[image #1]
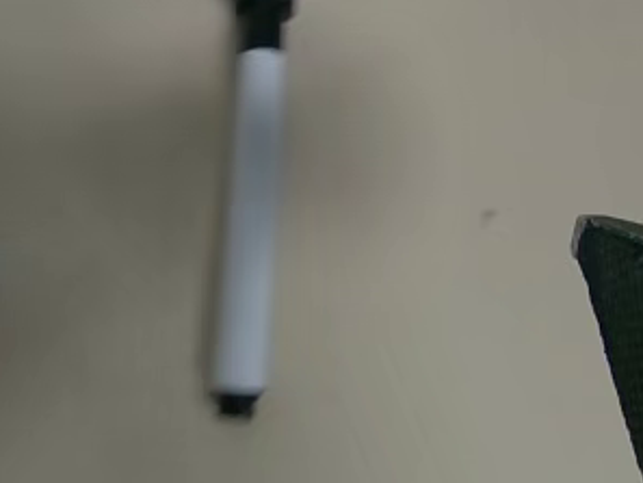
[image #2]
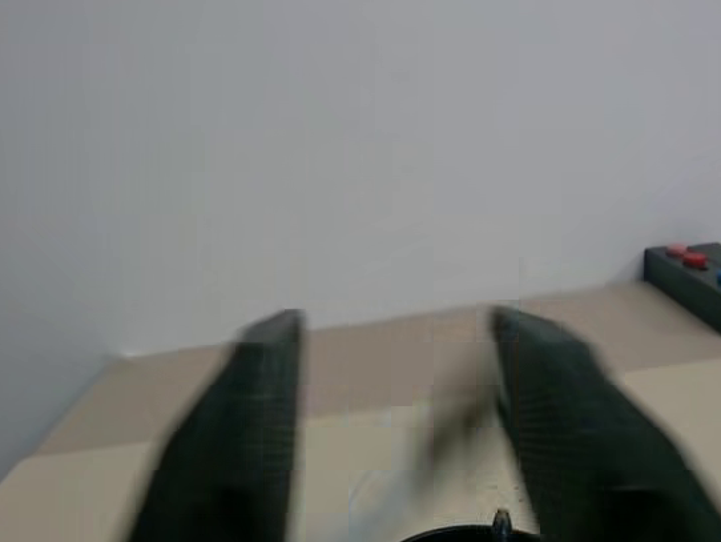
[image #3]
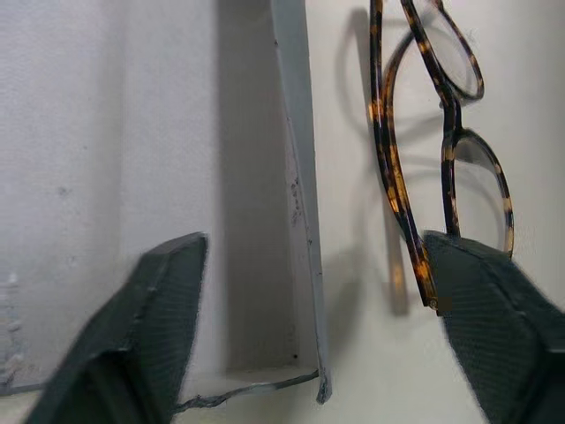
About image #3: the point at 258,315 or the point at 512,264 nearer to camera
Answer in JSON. {"value": "point at 512,264"}
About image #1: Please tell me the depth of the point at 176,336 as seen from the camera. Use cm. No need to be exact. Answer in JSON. {"value_cm": 16}
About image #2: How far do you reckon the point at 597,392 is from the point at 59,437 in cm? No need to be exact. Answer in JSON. {"value_cm": 53}
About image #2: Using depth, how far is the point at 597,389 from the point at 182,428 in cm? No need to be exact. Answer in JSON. {"value_cm": 6}
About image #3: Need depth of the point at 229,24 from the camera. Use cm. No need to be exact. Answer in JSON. {"value_cm": 13}
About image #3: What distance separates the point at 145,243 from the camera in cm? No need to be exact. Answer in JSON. {"value_cm": 11}
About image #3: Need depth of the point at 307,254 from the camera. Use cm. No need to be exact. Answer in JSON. {"value_cm": 12}
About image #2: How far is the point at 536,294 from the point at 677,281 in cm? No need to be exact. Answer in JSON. {"value_cm": 15}
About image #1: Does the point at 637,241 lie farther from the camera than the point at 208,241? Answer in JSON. {"value": false}
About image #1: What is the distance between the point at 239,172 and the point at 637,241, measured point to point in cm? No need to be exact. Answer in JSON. {"value_cm": 9}
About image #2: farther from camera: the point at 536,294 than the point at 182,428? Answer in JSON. {"value": true}
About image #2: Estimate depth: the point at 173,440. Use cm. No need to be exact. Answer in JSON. {"value_cm": 7}
